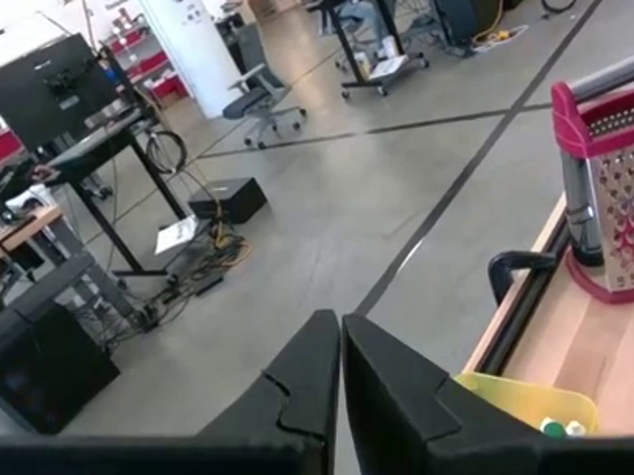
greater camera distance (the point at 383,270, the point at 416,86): the point at 416,86
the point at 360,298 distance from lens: 7.3 feet
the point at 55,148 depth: 9.4 feet
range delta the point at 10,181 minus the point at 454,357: 3.4 feet
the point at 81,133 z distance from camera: 9.4 feet
